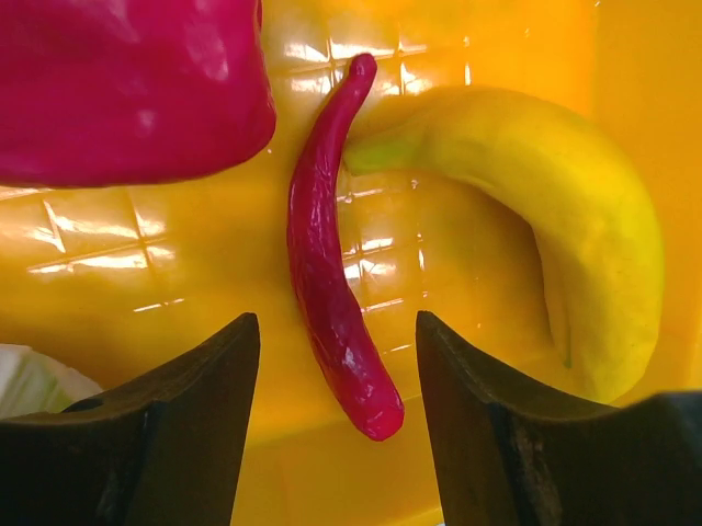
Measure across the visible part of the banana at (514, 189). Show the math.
True size ≈ 12.4 cm
Opposite edges: (423, 100), (659, 331)
Apparent size = √((659 − 423)² + (331 − 100)²) = 330 px
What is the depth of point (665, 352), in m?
0.184
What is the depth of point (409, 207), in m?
0.186
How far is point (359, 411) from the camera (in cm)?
17.9
